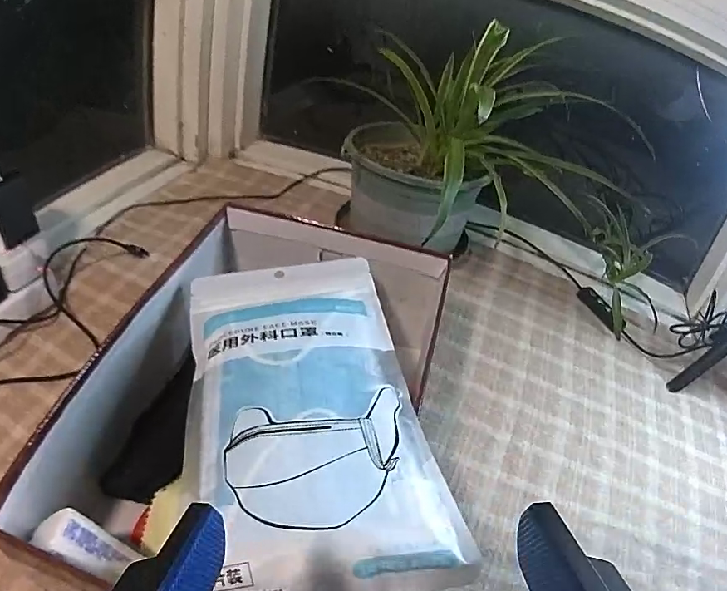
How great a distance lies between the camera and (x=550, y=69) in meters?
0.515

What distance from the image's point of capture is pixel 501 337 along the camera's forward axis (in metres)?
0.480

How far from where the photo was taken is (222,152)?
0.689m

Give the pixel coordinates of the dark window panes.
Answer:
(8, 66)

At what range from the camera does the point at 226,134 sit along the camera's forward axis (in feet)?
2.216

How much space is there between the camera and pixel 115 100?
557mm

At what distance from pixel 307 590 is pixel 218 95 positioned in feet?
2.054

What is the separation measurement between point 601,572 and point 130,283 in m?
0.477

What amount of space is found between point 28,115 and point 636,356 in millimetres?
702

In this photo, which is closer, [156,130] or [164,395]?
[164,395]

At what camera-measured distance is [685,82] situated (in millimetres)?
454

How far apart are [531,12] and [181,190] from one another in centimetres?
46.9

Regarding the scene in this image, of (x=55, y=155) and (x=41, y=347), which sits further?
(x=55, y=155)

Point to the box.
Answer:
(424, 332)

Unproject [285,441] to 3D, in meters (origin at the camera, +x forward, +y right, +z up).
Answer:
(0.216, -0.035, -0.063)

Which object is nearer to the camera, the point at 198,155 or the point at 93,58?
the point at 93,58

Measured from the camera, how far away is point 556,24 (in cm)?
48.5

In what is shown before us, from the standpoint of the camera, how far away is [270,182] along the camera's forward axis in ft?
2.166

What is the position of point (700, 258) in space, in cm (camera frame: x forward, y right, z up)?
(55.2, 42.8, 6.5)
